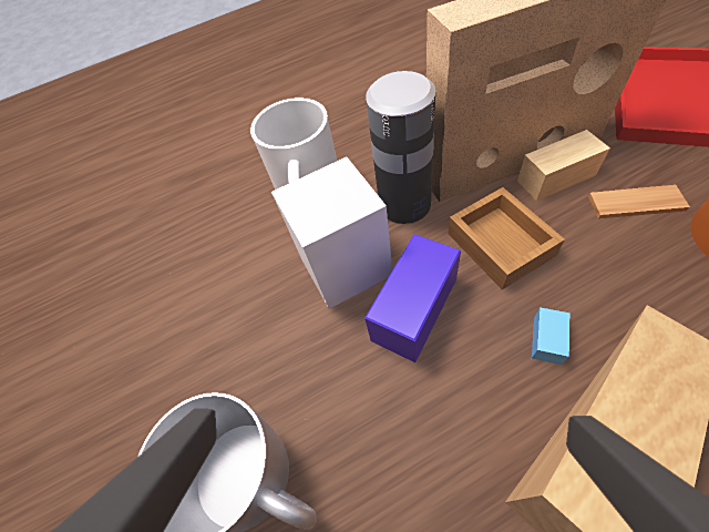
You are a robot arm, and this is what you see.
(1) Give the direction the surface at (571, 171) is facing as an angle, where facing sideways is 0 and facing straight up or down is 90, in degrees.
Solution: 1
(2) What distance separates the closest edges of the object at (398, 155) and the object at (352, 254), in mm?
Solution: 27
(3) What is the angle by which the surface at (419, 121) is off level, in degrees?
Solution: 90
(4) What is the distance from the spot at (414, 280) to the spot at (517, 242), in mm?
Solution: 121
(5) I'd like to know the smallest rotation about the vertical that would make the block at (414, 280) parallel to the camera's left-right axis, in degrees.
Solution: 60
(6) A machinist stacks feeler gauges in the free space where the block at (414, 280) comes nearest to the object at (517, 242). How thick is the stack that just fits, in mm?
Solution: 26
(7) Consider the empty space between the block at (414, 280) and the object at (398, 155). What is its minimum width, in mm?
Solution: 45
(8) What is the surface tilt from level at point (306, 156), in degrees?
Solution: 90
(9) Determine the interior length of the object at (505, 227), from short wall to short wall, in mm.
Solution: 62
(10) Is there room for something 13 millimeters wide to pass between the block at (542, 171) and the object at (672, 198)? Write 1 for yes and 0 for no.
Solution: 1
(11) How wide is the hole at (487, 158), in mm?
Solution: 23
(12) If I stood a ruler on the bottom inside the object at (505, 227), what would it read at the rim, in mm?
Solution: 19
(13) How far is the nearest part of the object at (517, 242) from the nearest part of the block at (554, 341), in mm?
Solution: 34
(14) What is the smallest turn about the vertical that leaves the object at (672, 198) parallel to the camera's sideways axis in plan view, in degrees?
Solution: 0
